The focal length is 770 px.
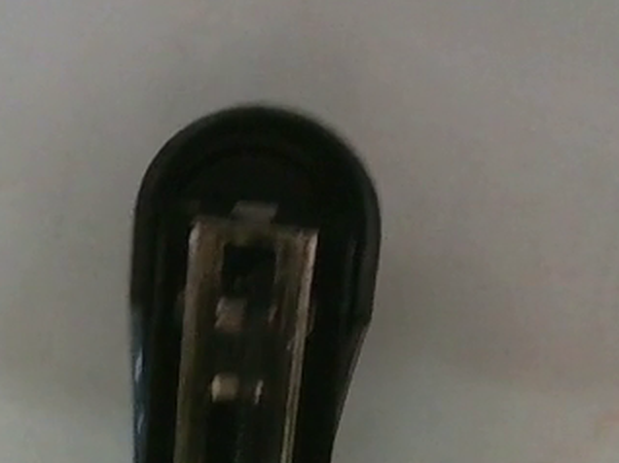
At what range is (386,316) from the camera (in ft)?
0.37

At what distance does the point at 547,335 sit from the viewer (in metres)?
0.12

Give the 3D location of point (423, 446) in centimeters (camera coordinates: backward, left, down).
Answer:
(-11.6, -1.7, 3.2)

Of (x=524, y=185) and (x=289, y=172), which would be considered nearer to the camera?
(x=289, y=172)

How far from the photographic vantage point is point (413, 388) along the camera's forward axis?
115 mm

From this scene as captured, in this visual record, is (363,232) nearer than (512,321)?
Yes

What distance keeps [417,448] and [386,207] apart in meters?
0.04

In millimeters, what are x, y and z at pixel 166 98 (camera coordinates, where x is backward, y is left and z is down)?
(-106, 20, -19)

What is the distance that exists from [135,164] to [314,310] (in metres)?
0.04

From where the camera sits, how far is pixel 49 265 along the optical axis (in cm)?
10.8

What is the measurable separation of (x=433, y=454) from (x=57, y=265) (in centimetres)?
6.2

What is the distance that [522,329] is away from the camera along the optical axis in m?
0.12

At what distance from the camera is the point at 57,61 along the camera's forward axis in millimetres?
104

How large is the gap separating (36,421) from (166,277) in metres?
0.05

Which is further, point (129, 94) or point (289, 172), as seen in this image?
point (129, 94)

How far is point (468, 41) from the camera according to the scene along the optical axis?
0.354 feet

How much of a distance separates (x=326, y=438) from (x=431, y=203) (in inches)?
1.56

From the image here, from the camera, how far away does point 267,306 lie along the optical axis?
0.08 meters

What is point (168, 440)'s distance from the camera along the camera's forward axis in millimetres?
84

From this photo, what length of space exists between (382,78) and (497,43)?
0.054ft

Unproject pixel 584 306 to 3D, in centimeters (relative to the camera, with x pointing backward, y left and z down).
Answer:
(-11.5, -4.0, 1.1)
